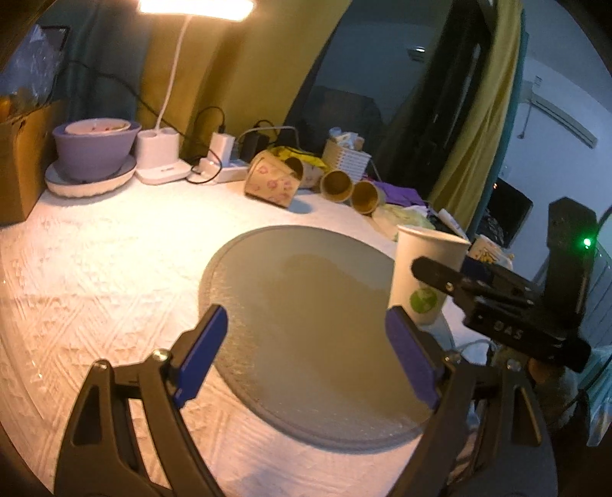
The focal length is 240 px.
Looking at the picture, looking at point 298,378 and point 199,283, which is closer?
point 298,378

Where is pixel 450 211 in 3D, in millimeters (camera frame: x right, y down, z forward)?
(760, -186, 1049)

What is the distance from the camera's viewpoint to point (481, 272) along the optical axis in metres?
0.182

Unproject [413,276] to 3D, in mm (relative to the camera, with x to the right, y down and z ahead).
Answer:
(89, 24, 178)

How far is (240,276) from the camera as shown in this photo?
0.754ft

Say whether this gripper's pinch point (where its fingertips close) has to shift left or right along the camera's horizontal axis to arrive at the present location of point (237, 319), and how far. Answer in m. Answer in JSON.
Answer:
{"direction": "left", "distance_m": 0.057}

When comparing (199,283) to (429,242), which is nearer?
(429,242)

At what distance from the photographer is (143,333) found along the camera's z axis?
13.8 cm

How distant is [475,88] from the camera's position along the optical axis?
2.503 ft

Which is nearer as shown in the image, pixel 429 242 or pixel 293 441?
pixel 293 441

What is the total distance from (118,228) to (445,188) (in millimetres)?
1282

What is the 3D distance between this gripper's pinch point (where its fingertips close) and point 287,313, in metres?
0.088

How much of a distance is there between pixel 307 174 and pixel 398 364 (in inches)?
15.67

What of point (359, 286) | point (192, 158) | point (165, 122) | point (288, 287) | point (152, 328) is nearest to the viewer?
point (152, 328)

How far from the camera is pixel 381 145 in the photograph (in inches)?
38.43

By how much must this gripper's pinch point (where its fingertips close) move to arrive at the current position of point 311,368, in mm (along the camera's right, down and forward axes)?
(5, 63, 41)

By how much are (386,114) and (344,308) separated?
3.116 ft

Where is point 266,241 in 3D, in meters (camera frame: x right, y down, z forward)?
(-0.050, -0.008, 0.299)

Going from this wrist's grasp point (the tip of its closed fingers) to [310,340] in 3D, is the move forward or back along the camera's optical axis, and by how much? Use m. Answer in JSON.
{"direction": "forward", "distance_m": 0.064}

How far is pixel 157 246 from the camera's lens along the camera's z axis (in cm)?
21.9

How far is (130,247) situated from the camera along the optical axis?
199 mm

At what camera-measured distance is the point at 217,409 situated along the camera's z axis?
0.389ft

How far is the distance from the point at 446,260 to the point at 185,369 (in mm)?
184

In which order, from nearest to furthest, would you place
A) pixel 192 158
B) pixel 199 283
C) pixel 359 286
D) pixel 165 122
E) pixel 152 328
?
pixel 152 328 → pixel 199 283 → pixel 359 286 → pixel 165 122 → pixel 192 158

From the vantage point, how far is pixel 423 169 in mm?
1053

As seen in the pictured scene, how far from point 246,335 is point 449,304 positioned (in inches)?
12.82

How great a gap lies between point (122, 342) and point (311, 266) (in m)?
0.223
